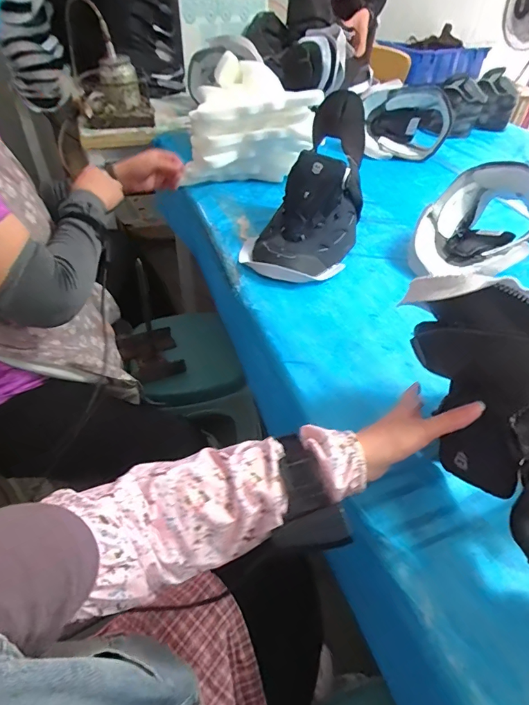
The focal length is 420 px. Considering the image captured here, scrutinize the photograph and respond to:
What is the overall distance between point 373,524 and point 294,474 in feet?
0.399

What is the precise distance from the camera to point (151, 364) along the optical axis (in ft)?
3.333

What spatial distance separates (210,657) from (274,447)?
0.287 metres

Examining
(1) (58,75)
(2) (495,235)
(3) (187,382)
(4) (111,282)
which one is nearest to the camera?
(2) (495,235)

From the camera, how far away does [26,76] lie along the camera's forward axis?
1.779m

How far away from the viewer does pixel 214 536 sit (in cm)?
37.2

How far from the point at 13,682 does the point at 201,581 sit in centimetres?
38.3

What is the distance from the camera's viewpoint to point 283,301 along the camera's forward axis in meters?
0.690

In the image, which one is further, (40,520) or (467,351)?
(467,351)

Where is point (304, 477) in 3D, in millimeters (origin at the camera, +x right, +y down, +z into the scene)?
(37, 114, 386)

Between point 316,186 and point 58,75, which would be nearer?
point 316,186

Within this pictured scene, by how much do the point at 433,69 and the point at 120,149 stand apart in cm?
194.2

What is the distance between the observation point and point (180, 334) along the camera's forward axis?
3.552 feet

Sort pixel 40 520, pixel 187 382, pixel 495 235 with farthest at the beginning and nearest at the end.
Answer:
pixel 187 382
pixel 495 235
pixel 40 520

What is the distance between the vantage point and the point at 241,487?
36.7 centimetres

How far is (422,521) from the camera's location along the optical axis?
1.458ft

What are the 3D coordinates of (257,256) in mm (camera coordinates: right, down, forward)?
(-12, -173, 758)

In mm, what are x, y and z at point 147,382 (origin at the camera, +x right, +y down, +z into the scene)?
(-273, 69, 980)

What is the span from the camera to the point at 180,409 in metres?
0.961

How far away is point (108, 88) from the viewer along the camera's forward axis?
4.215ft

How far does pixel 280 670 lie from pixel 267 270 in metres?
0.621

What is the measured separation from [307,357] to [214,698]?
0.421 metres

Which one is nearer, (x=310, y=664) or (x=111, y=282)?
(x=310, y=664)
